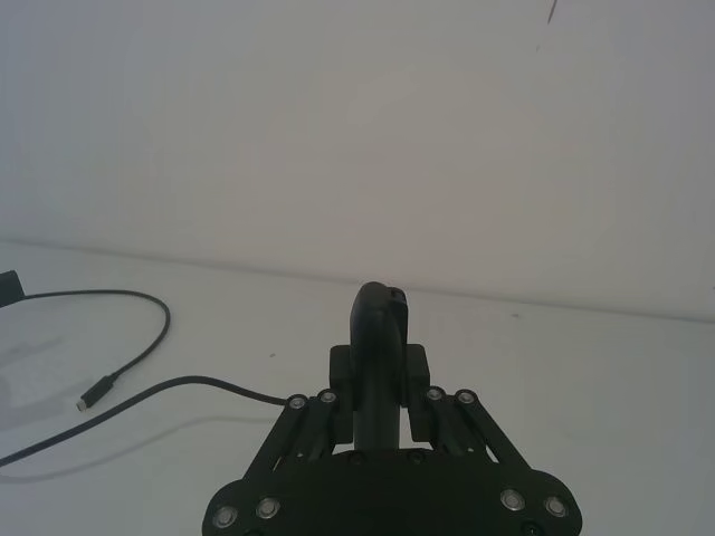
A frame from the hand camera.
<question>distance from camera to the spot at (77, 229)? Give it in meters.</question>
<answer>0.537 m</answer>
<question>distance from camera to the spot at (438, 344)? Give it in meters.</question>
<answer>0.375 m</answer>
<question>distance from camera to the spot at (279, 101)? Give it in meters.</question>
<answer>0.416 m</answer>
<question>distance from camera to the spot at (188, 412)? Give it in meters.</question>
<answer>0.319 m</answer>
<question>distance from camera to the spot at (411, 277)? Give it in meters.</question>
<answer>0.486 m</answer>
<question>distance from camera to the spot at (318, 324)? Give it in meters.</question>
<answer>0.399 m</answer>
